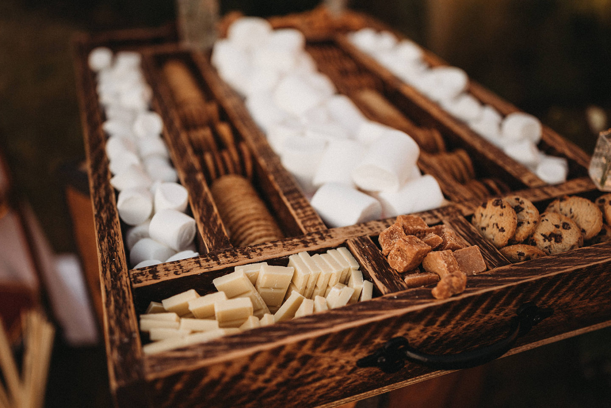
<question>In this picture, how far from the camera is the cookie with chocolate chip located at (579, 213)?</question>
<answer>Somewhere near 440 mm.</answer>
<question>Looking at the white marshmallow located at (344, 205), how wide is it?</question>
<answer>roughly 32 mm</answer>
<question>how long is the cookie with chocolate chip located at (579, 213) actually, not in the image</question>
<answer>around 41 mm</answer>
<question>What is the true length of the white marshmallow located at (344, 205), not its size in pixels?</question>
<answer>close to 55 mm</answer>
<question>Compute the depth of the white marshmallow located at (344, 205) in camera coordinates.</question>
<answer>I'd estimate 451 mm.</answer>
